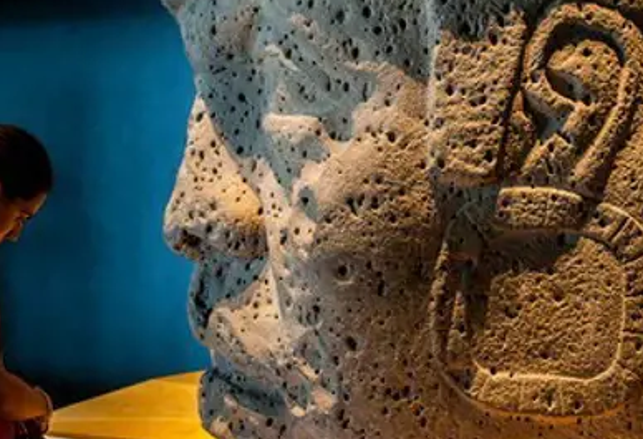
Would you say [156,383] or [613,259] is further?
[156,383]

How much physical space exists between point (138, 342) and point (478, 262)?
7.46 ft

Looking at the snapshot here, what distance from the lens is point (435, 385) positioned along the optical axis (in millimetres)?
2096

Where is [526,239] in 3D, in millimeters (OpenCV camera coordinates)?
(325, 31, 2114)

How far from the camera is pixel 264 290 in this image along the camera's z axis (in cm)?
229

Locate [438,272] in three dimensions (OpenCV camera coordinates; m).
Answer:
(0.18, 0.08, 2.07)

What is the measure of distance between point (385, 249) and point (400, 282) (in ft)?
0.19

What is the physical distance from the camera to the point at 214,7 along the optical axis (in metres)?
2.30

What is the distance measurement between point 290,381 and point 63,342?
2.02m

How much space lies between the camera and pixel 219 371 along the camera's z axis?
2439mm

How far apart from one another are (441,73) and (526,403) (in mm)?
542

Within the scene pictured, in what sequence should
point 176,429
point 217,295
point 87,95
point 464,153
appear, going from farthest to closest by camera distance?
point 87,95 > point 176,429 > point 217,295 > point 464,153

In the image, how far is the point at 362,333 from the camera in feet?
6.81

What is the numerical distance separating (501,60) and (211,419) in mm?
874

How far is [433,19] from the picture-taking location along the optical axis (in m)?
2.02

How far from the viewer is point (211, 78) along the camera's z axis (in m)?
2.38

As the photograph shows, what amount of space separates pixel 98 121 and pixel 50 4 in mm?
387

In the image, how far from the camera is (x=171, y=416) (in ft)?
10.7

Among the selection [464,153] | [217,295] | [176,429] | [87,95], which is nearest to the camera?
[464,153]

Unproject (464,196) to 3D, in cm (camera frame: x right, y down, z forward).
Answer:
(22, -4, 207)

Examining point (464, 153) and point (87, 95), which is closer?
point (464, 153)

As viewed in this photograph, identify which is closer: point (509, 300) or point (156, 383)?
point (509, 300)

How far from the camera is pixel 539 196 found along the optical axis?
2.06 metres
